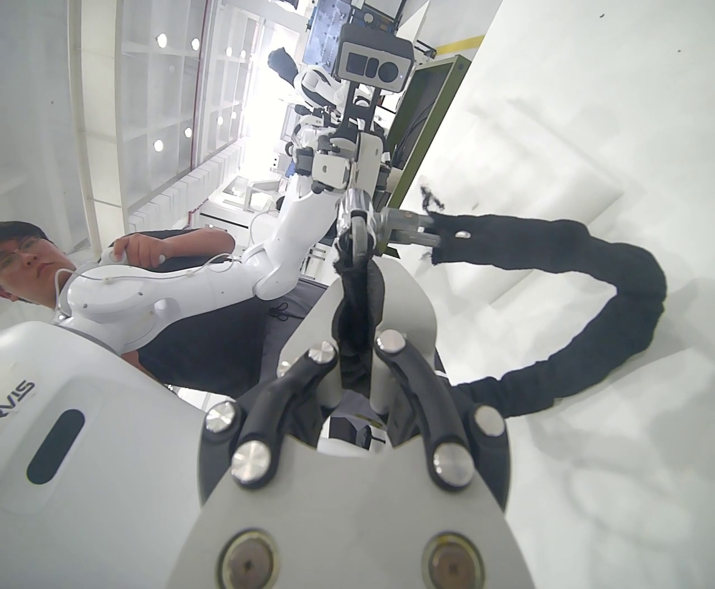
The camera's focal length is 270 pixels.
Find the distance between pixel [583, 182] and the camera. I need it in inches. Pixel [583, 182] sits about 7.8 in away.
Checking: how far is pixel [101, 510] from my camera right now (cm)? Close to 22.3 cm.
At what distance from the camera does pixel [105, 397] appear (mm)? Around 272 mm.
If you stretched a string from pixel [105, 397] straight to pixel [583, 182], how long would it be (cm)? Roughly 49.9 cm in a straight line.
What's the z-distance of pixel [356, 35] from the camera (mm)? It's about 212 mm away.
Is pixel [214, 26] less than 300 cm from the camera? no
